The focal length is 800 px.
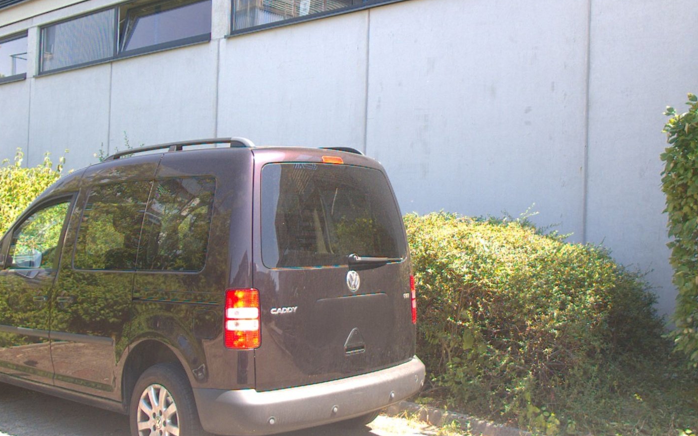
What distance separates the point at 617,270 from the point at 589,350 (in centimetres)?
124

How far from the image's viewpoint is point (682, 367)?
577cm

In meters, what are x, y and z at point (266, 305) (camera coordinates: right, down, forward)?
(-0.44, 0.44, 4.27)

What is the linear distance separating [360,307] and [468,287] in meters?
1.43

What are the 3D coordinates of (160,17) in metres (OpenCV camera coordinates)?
(-3.25, -3.29, 13.66)

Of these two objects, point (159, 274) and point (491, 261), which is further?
point (491, 261)

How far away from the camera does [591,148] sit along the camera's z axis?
7982 millimetres

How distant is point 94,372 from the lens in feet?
16.6

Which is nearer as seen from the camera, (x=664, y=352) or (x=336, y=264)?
(x=336, y=264)

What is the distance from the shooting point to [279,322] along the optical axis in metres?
4.29

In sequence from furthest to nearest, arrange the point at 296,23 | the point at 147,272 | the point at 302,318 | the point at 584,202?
the point at 296,23
the point at 584,202
the point at 147,272
the point at 302,318

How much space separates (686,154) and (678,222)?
0.42m

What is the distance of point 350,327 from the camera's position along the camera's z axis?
476 centimetres

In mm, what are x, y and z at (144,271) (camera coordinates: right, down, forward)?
(-1195, 299, 4650)

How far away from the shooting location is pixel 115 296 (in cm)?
478

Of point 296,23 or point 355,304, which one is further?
point 296,23

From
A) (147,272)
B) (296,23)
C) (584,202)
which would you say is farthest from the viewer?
(296,23)

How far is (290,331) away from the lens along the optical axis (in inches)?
169

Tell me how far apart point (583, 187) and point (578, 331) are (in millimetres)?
2873

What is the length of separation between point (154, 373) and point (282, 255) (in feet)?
3.58

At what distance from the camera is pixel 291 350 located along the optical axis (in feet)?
13.9

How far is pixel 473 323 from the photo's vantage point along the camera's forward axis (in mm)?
5784

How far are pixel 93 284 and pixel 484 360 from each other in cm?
282
